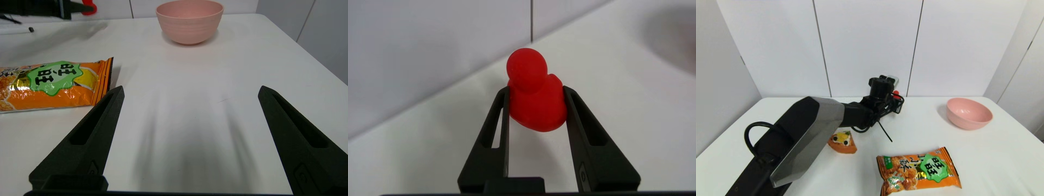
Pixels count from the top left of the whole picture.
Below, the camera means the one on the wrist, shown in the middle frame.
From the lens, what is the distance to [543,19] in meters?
0.247

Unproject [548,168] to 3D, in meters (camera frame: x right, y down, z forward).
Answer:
(0.023, 0.065, 0.167)

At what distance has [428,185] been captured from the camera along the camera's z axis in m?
0.165

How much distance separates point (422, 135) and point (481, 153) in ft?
0.496

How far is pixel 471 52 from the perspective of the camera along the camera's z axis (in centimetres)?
21.3

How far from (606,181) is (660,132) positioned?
0.530ft

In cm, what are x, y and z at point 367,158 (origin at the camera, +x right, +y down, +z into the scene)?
(-16.4, 6.1, 18.1)

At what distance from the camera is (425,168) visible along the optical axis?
0.173 meters

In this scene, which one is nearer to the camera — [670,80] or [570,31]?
[670,80]

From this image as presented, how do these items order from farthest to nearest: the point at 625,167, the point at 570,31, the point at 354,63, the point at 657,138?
the point at 570,31
the point at 657,138
the point at 354,63
the point at 625,167

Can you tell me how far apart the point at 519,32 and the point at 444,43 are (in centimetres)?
10.0

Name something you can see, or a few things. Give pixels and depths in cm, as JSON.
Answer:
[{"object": "duck", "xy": [536, 102], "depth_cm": 11.4}]

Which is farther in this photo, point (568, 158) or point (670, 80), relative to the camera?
point (670, 80)

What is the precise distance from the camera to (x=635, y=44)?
0.249 meters

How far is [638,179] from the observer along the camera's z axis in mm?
63

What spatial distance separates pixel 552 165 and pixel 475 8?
0.176m

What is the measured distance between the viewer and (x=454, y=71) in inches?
8.58

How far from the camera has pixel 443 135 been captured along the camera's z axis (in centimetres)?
19.1
